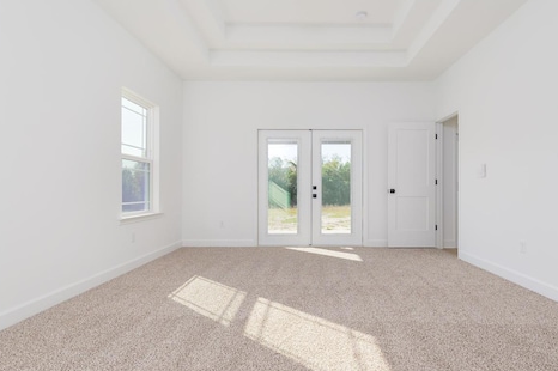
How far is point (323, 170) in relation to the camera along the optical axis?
5281 mm

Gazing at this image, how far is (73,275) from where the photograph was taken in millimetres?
2896

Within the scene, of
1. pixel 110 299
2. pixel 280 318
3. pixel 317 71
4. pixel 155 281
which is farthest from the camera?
pixel 317 71

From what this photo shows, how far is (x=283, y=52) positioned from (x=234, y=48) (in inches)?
26.7

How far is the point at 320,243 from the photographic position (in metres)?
5.23

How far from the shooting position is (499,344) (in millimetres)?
1773

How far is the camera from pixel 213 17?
12.3 ft

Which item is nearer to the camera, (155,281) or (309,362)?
(309,362)

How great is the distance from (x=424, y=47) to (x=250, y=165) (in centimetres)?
301

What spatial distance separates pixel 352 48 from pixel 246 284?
3368 mm

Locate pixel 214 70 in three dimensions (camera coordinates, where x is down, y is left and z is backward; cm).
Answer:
(-169, 91, -482)

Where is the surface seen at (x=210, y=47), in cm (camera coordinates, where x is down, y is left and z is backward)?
(-190, 92, -453)

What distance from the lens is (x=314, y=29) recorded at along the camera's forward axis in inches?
165

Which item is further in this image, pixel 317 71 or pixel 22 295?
pixel 317 71

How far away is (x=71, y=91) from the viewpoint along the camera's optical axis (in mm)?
2890

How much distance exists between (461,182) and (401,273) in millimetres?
1664

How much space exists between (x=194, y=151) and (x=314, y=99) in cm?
212

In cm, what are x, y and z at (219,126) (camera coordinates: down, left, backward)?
(-96, 93, -532)

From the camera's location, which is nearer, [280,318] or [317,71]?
[280,318]

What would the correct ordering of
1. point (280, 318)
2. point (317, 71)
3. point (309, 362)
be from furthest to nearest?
1. point (317, 71)
2. point (280, 318)
3. point (309, 362)

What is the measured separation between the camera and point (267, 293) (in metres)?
2.84

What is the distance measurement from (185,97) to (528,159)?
15.7 feet

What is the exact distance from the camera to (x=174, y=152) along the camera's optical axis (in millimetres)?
5056
